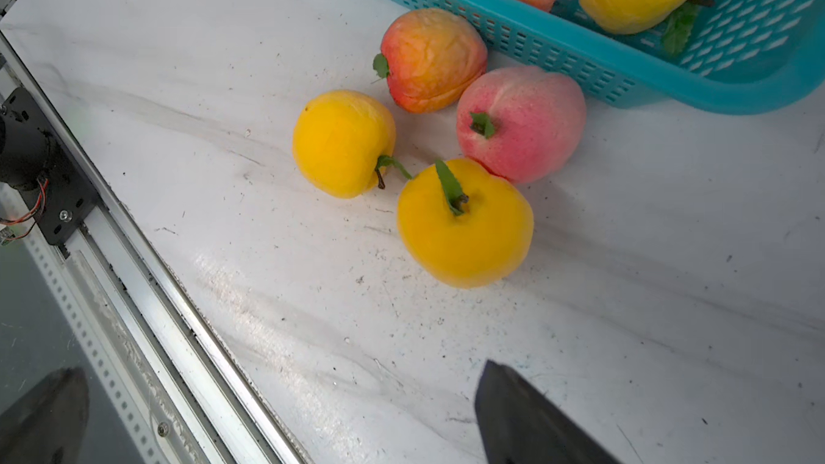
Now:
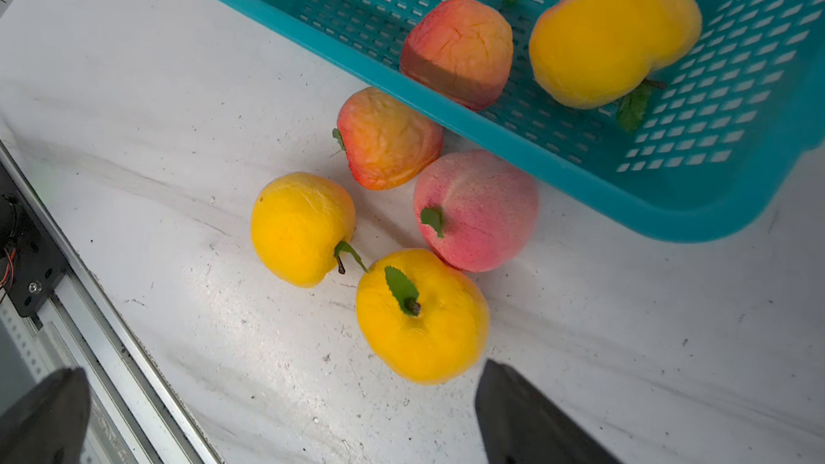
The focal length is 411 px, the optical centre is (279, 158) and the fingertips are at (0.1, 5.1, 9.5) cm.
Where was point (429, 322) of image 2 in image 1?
[475, 218]
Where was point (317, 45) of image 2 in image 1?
out of view
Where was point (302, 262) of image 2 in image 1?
[345, 166]
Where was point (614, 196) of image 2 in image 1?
[673, 74]
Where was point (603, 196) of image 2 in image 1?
[661, 75]
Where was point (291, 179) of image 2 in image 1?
[336, 93]
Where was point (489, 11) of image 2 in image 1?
out of view
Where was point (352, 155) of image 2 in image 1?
[397, 73]
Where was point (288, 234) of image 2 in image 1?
[334, 137]
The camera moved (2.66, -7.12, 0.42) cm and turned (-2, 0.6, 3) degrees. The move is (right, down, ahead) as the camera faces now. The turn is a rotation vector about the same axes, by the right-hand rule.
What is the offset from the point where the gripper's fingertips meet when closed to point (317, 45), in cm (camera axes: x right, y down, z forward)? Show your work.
Same point in image 1: out of view, so can't triangulate
Depth ≈ 26.4 cm
Right of the camera ≈ 2.4 cm
Down from the camera ≈ -6.8 cm
Offset = (right, down, depth) - fingertips = (2.4, -6.8, 26.4) - (0.1, 5.1, 9.5) = (2.3, -11.9, 16.9) cm
Would the fingertips close on that exact spot? no
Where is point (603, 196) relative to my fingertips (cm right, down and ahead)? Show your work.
Same point in image 1: (661, 75)
Lens distortion: small
With the camera's turn undone = (661, 75) rotated by (2, -0.6, -3) degrees = (651, 41)
Shift in y = 41 - 196 = -155 px
Pixels from centre = 41 - 158 = -117 px
Depth = (focal length · move down - pixels from centre · move ahead) / shift = (411 · (-7.12) - (-117) · 0.42) / (-155) = (-2926.32 - (-49.14)) / (-155) = -2877.18 / (-155) = 18.6 cm
Right of the camera = (x - centre x) · depth / focal length = (603 - 279) · 18.6 / 411 = 14.7 cm
Down from the camera = (y - centre y) · depth / focal length = (196 - 158) · 18.6 / 411 = 1.7 cm
Offset = (right, down, depth) - fingertips = (14.7, 1.7, 18.6) - (0.1, 5.1, 9.5) = (14.6, -3.4, 9.1) cm
Would the fingertips close on that exact spot? no
